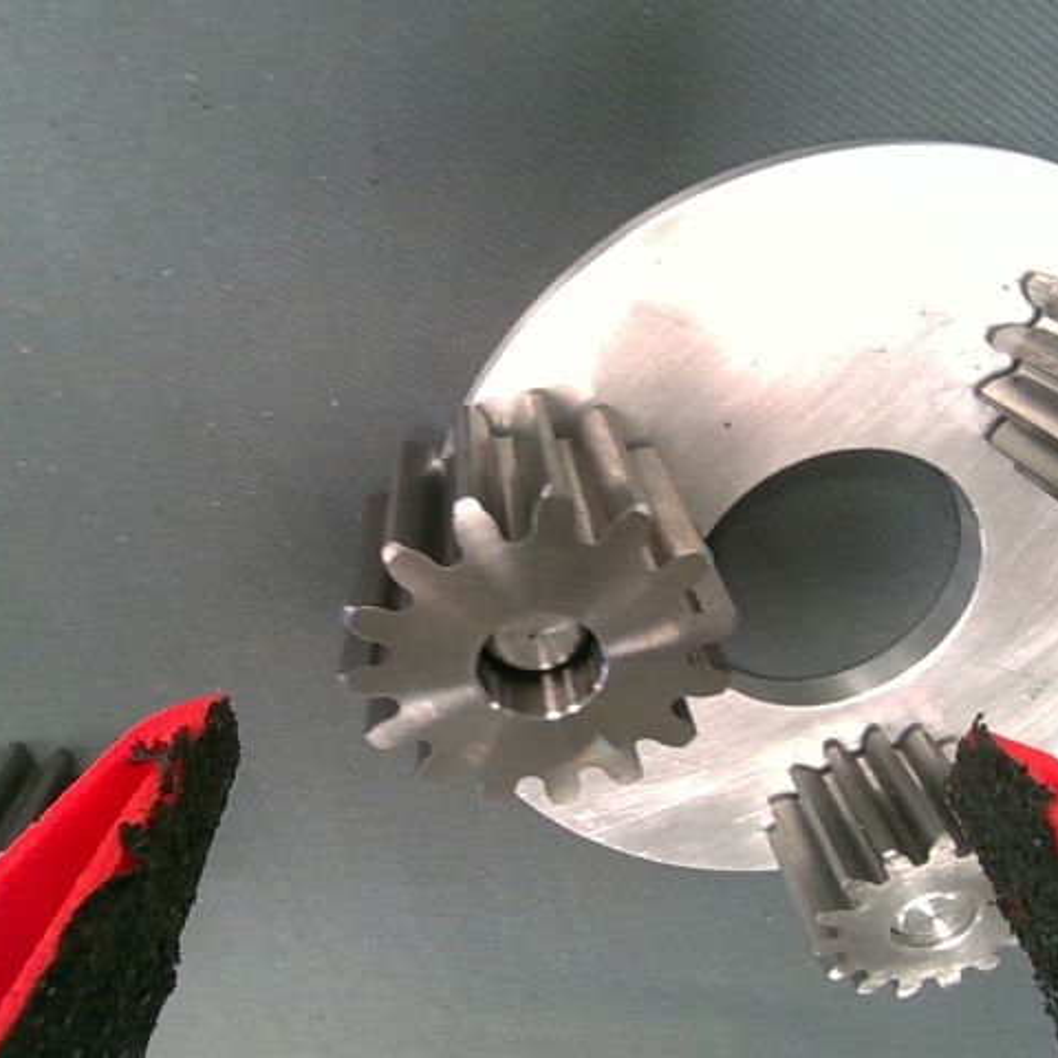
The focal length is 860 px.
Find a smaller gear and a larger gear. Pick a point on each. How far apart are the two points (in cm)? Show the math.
Smaller gear: pixel (891, 891), depth ≈ 14.3 cm
Larger gear: pixel (538, 611), depth ≈ 10.3 cm
Gap across the image ≈ 7.8 cm
Depth gap = 14.3 − 10.3 = 4.0 cm
Straight-line distance = √(gap across the image² + depth gap²) = √(7.8² + 4.0²) = 8.8 cm
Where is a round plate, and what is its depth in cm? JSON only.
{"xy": [799, 309], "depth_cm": 12.0}
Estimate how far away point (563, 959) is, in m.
0.200
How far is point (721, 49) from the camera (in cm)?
11.2
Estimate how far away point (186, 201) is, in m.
0.115
